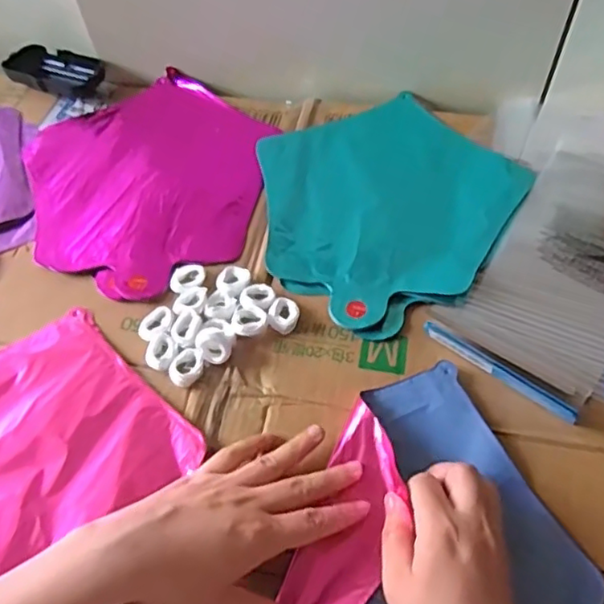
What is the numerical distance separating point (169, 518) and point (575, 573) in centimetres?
23.8

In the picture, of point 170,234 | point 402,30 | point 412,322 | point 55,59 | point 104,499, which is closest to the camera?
point 104,499

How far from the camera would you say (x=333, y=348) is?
46.4 centimetres

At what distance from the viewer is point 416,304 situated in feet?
1.57

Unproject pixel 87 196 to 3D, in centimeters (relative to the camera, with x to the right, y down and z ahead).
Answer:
(-19.6, -9.7, 55.6)

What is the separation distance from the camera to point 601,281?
486 millimetres

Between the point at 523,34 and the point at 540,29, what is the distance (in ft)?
0.05

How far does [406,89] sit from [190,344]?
1.165 ft

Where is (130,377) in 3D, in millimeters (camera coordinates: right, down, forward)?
(-125, 55, 450)

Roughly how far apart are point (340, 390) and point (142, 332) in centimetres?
15.7

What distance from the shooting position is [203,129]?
2.020 feet

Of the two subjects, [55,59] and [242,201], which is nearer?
[242,201]

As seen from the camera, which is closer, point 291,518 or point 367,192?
point 291,518

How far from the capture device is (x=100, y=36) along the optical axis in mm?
630

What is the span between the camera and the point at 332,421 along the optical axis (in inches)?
17.07

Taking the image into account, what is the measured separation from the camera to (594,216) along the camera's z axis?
52.4 centimetres

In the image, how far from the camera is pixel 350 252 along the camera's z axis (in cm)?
50.7

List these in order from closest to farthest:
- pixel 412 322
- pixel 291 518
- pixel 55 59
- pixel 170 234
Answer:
pixel 291 518, pixel 412 322, pixel 170 234, pixel 55 59

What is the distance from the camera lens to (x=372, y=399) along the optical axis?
1.427ft

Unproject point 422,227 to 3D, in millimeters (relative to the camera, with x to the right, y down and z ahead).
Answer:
(102, -63, 520)

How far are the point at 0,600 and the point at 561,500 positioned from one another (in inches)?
13.08

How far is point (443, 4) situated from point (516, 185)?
178 mm
